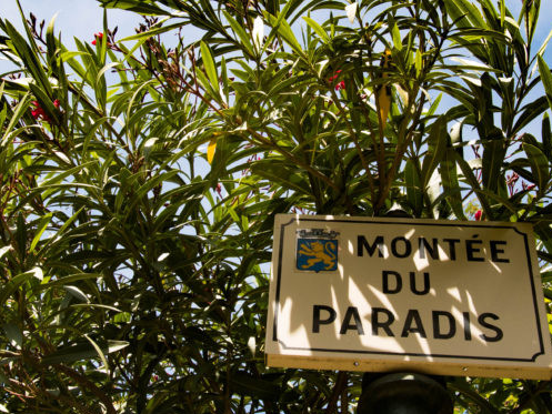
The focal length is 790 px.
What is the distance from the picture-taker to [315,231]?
1418 millimetres

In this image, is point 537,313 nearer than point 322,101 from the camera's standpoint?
Yes

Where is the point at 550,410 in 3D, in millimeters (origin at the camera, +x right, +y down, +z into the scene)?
(570, 422, 1614)

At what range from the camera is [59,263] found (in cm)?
156

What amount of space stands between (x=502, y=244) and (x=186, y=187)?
659 mm

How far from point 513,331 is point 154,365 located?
0.80 metres

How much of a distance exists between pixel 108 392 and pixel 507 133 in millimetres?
981

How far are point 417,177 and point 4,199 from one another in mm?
843

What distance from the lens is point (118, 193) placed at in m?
1.59

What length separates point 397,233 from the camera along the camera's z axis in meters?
1.42

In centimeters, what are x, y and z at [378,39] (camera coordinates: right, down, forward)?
(22, -36, 168)

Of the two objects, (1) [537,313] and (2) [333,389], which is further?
(2) [333,389]

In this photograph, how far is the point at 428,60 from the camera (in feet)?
5.29

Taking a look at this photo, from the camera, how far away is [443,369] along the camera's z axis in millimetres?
1241

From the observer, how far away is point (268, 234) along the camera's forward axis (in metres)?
1.71

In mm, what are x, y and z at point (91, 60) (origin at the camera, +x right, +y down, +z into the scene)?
(-440, -352, 1904)

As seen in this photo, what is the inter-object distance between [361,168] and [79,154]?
0.64m

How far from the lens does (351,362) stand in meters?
1.24

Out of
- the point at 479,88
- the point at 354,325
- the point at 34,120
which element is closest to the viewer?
the point at 354,325

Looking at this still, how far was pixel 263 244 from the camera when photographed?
1.72 m

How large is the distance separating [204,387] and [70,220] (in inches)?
18.3

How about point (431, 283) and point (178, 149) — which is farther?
point (178, 149)

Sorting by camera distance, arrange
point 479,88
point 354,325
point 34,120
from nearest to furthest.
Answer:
point 354,325
point 479,88
point 34,120
